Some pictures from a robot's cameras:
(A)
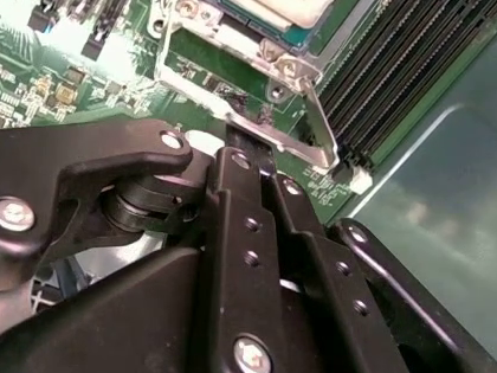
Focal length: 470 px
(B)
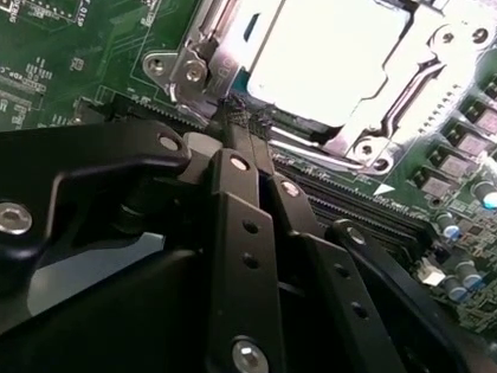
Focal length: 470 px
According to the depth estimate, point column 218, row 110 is 157 millimetres from the camera.
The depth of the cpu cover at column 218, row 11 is 145 millimetres.
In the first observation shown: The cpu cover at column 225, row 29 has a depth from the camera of 176 millimetres.
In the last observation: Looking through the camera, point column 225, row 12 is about 146 millimetres away.
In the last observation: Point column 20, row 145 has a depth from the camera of 83 millimetres.
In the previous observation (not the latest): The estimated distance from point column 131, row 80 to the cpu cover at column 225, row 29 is 44 millimetres.
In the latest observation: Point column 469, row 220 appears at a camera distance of 205 millimetres.
